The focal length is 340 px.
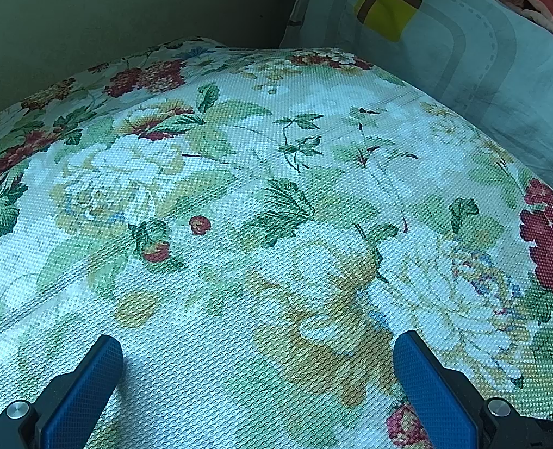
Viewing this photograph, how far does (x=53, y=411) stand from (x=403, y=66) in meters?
0.392

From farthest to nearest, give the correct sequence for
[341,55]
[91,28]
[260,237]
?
[91,28] → [341,55] → [260,237]

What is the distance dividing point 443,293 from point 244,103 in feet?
0.541

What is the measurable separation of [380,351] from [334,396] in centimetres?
2.4

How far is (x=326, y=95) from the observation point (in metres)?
0.222

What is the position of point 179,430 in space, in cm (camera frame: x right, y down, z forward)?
(-3.1, 6.7, 9.0)

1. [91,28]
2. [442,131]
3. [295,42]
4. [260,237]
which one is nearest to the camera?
[260,237]

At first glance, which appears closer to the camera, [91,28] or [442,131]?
[442,131]

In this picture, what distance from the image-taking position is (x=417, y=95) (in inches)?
8.97

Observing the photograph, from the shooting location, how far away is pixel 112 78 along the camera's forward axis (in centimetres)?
29.0

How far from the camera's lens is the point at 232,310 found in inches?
4.71

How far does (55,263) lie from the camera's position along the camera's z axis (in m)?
0.128

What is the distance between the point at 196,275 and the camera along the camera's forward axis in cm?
12.8

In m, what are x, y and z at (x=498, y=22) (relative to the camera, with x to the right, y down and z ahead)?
(0.221, -0.203, 0.229)

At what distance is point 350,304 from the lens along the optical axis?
4.84 inches

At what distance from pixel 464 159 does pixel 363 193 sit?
0.268 ft

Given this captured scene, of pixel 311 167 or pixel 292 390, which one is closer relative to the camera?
pixel 292 390

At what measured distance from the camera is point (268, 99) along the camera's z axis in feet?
0.704

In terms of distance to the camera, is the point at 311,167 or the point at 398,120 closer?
the point at 311,167

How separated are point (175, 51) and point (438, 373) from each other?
37.0 centimetres

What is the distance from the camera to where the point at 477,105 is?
0.907ft

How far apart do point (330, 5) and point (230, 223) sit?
0.365 m

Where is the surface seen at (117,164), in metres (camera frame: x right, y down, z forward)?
(-0.089, -0.035, 0.171)
